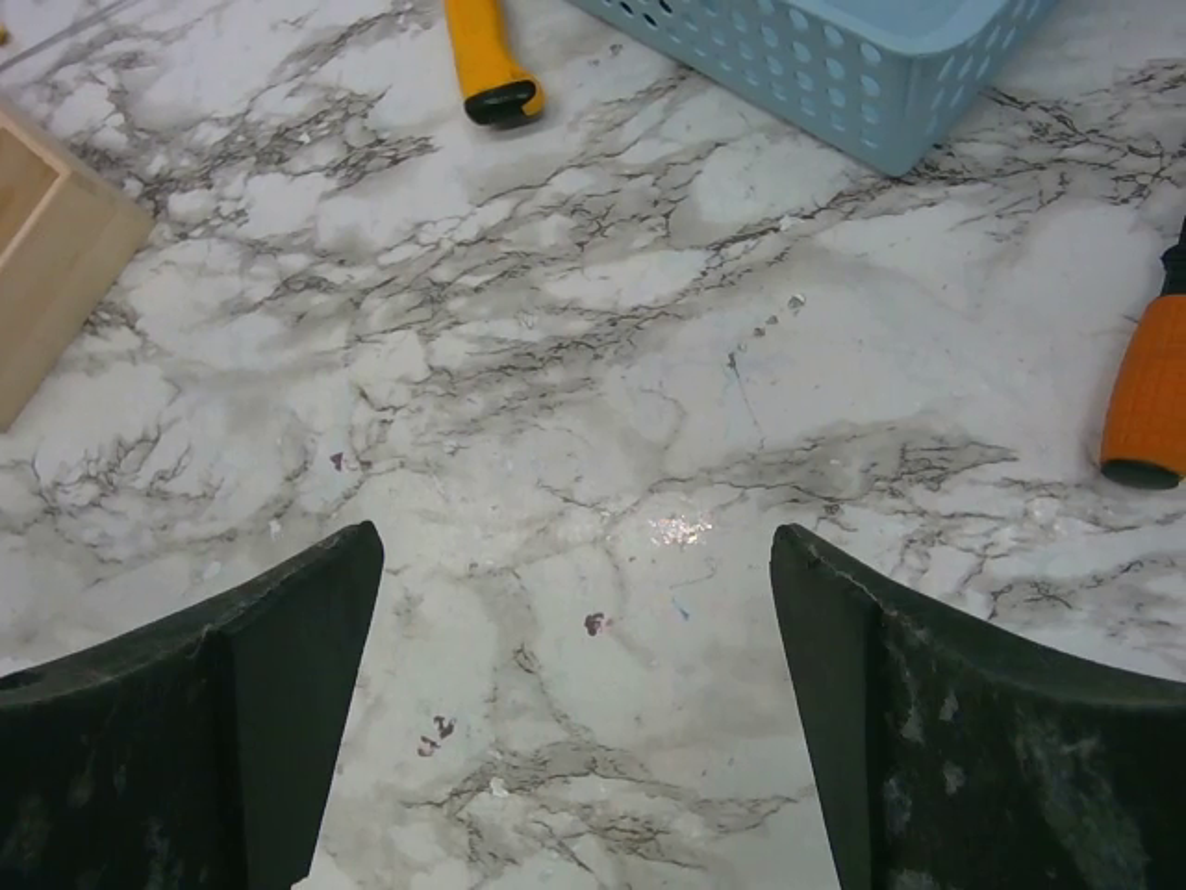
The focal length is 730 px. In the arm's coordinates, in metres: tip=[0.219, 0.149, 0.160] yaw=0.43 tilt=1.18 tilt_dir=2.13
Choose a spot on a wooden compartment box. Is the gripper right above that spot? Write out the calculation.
Wooden compartment box: at (71, 230)
Going straight down, the gripper lands at: (706, 601)
Error right in the image: about -0.336 m
Error up in the image: about 0.212 m
Image right, in the arm's axes = (cos(yaw), sin(yaw)) = (cos(0.43), sin(0.43)) = (0.909, 0.417)
Image up, in the arm's axes = (-sin(yaw), cos(yaw)) = (-0.417, 0.909)
Move = error right * image right + error up * image up = -0.336 * (0.909, 0.417) + 0.212 * (-0.417, 0.909) = (-0.394, 0.053) m
Target = tip + move = (0.219, 0.149) + (-0.394, 0.053) = (-0.175, 0.202) m
Distance to move = sqrt((-0.394)^2 + 0.053^2) = 0.398 m
Lined up (within 0.02 m)? 0.398 >= 0.02, so no
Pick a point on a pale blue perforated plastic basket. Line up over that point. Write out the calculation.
Pale blue perforated plastic basket: at (875, 75)
Going straight down, the gripper lands at: (706, 601)
Error right in the image: about 0.080 m
Error up in the image: about 0.160 m
Image right, in the arm's axes = (cos(yaw), sin(yaw)) = (cos(0.43), sin(0.43)) = (0.909, 0.417)
Image up, in the arm's axes = (-sin(yaw), cos(yaw)) = (-0.417, 0.909)
Move = error right * image right + error up * image up = 0.080 * (0.909, 0.417) + 0.160 * (-0.417, 0.909) = (0.006, 0.179) m
Target = tip + move = (0.219, 0.149) + (0.006, 0.179) = (0.225, 0.328) m
Distance to move = sqrt(0.006^2 + 0.179^2) = 0.179 m
Lined up before moving (within 0.02 m)? 0.179 >= 0.02, so no
